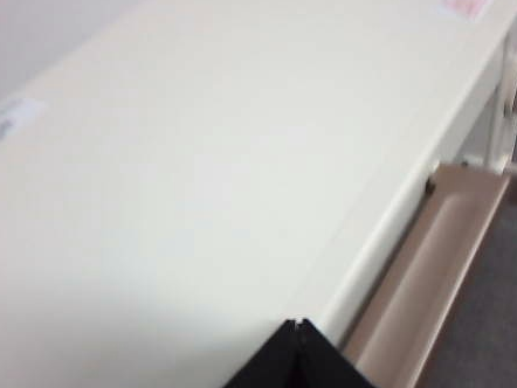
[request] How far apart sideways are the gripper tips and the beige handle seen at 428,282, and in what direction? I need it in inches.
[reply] It comes to 1.6 inches right.
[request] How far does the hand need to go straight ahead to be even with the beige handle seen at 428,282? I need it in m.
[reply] Approx. 0.048 meters.
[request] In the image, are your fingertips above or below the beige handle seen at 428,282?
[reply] In the image, the fingertips are below the beige handle seen at 428,282.
